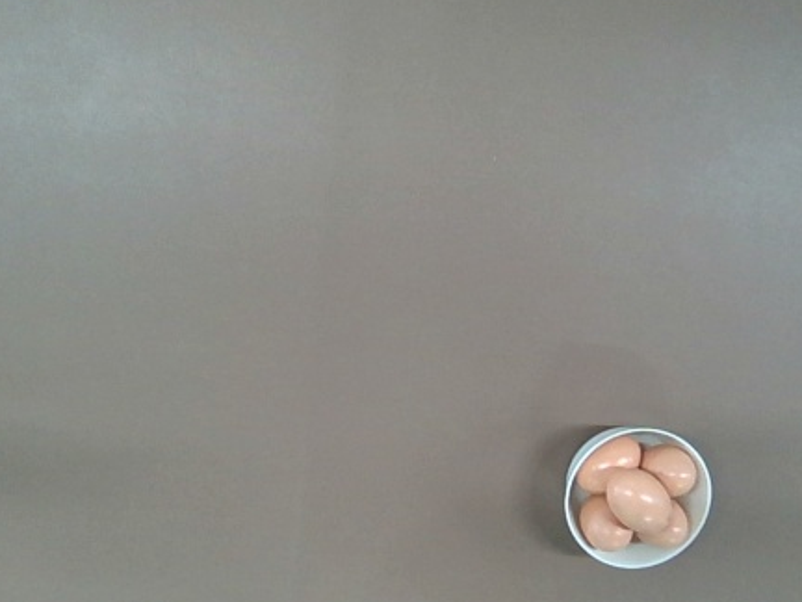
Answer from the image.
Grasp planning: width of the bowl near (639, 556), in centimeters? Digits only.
11.7
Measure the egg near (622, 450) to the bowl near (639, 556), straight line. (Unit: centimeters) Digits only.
8.9
